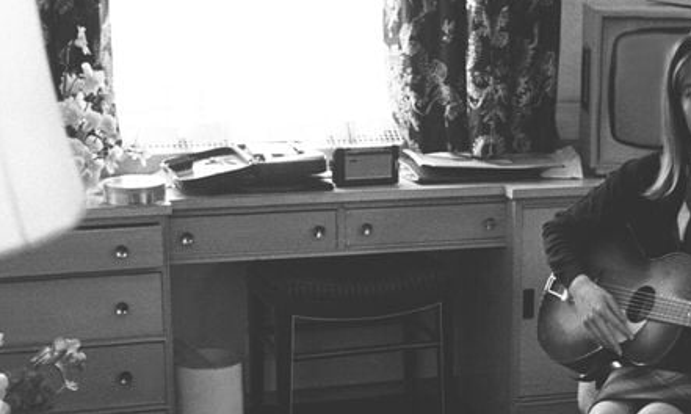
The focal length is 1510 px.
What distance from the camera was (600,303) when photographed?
302 centimetres

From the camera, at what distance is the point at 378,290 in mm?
3781

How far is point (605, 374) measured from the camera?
10.2 feet

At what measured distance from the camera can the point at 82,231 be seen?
3.59 meters

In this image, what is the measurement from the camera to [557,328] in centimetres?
317

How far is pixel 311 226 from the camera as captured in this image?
377cm

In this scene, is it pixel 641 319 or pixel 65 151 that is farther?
pixel 641 319

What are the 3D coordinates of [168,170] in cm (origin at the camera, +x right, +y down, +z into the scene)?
(-44, -9, 392)

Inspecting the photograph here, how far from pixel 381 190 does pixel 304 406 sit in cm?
83

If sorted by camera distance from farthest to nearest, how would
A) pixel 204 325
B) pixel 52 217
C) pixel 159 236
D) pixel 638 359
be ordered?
pixel 204 325 → pixel 159 236 → pixel 638 359 → pixel 52 217

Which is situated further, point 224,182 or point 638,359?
point 224,182

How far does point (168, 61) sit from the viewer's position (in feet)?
13.5

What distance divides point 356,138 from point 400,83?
0.22 m

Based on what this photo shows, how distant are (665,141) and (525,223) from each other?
80 cm

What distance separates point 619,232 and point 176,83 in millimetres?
1494

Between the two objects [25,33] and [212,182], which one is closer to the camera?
[25,33]

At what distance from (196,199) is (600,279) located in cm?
108

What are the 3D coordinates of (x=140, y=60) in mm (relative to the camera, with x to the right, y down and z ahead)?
(-535, -383, 4113)

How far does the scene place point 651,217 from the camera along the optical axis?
307cm

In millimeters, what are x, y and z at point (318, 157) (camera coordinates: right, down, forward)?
(-65, -123, 3842)

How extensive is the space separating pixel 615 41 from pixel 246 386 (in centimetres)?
141

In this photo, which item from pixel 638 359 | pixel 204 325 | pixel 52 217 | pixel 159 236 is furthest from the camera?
pixel 204 325

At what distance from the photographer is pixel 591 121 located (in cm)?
406
